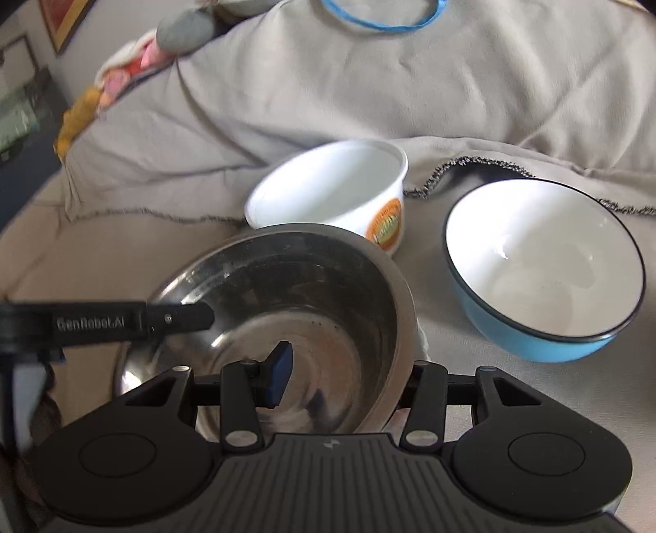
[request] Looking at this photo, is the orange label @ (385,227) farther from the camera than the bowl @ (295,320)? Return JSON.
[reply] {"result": true}
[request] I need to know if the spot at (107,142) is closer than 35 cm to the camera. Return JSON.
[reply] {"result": false}
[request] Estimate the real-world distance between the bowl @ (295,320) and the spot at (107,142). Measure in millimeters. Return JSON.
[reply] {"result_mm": 957}
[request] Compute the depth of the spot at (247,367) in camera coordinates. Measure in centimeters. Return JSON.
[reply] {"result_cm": 9.6}
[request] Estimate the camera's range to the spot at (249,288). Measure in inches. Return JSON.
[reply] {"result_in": 6.4}
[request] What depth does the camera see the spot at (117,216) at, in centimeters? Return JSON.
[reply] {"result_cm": 63.4}
